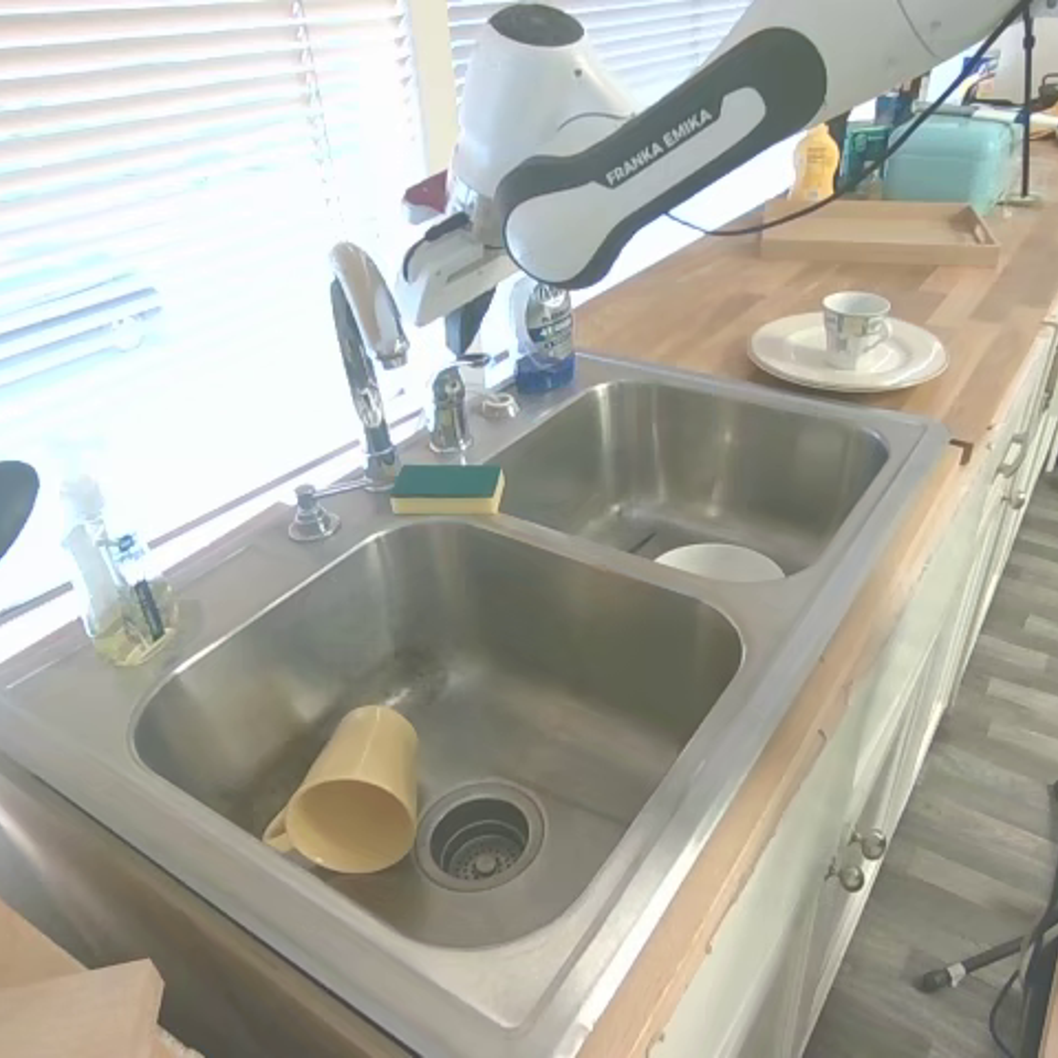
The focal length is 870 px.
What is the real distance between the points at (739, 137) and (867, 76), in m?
0.084
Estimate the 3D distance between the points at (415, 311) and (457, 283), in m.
0.048
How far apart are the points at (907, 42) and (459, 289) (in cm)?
42.0
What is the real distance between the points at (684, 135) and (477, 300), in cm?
34.3
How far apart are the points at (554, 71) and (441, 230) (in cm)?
15.9
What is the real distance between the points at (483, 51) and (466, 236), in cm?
15.3
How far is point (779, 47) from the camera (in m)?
0.515
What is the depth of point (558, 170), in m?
0.600
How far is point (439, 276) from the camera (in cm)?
74.5
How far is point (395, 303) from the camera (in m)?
0.770
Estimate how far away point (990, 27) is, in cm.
51.3
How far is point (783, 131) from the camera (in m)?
0.544
